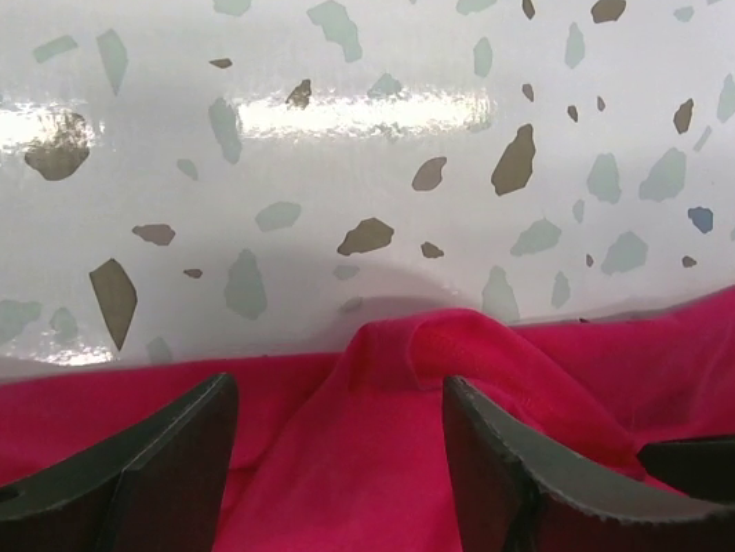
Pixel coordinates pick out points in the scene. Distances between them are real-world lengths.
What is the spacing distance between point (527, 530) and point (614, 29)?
0.577ft

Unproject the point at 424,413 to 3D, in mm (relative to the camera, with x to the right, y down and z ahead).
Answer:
(19, 47, 183)

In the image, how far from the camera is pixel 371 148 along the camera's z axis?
0.557 feet

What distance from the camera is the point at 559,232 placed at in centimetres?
19.8

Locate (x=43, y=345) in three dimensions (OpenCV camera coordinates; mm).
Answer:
(-94, 20, 153)

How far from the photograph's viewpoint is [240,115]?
156 millimetres

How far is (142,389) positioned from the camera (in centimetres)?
15.9

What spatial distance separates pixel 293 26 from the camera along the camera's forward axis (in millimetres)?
155

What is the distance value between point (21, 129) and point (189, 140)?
4.2 cm

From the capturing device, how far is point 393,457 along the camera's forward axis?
183 mm

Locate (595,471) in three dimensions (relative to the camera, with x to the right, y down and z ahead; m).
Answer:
(0.035, 0.030, 0.082)

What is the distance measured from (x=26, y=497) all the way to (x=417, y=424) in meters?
0.133

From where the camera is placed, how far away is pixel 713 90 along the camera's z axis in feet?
0.671

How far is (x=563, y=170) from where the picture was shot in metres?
0.192

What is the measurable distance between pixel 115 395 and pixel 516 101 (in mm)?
158

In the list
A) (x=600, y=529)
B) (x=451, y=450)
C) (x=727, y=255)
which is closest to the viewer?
(x=600, y=529)

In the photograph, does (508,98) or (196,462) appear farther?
(508,98)

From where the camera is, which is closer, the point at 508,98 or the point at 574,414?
the point at 508,98

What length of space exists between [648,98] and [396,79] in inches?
3.86

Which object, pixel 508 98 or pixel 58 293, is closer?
pixel 58 293

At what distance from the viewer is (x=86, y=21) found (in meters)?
0.139

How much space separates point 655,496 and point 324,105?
13.3 cm

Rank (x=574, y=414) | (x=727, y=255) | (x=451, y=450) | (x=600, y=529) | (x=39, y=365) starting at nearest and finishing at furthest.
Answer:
(x=600, y=529)
(x=451, y=450)
(x=39, y=365)
(x=574, y=414)
(x=727, y=255)
